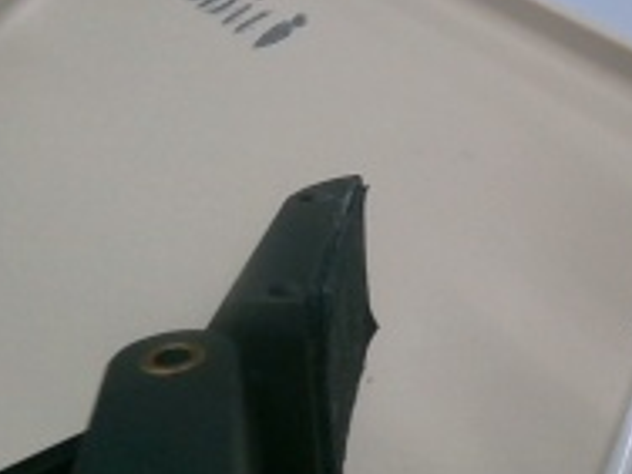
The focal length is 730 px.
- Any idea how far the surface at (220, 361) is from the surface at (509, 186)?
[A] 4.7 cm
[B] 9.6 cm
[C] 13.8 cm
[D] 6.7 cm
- C
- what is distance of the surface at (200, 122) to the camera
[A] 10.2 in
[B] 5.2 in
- A
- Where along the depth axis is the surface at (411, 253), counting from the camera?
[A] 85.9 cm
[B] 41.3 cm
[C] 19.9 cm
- C
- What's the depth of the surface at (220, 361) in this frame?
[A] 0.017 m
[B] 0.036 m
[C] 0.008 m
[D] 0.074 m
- D
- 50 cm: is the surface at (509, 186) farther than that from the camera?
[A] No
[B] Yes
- A
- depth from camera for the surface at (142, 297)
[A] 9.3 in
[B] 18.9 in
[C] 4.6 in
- A
